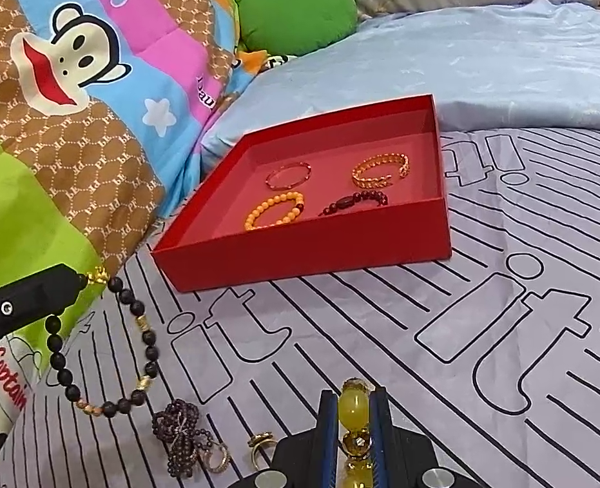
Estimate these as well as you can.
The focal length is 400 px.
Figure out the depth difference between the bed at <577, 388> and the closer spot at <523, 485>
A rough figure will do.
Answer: 2 cm
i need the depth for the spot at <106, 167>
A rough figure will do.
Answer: 47 cm
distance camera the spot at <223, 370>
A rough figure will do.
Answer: 26 cm
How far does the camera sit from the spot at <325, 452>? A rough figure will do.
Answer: 8 cm
